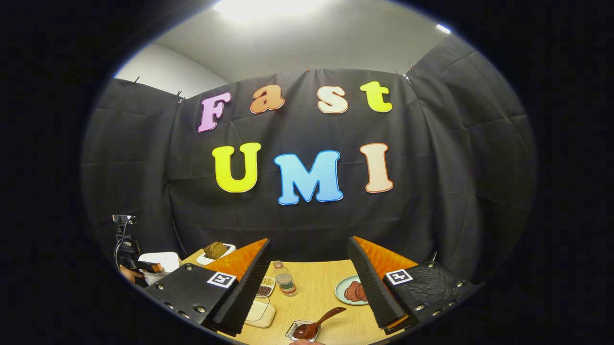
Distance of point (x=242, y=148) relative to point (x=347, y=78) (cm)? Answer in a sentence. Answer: The real-world distance between point (x=347, y=78) and point (x=242, y=148) is approximately 88.9 centimeters.
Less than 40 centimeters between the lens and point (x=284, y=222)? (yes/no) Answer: No
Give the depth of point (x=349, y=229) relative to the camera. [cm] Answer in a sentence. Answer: In this image, the depth of point (x=349, y=229) is roughly 73.8 centimeters.
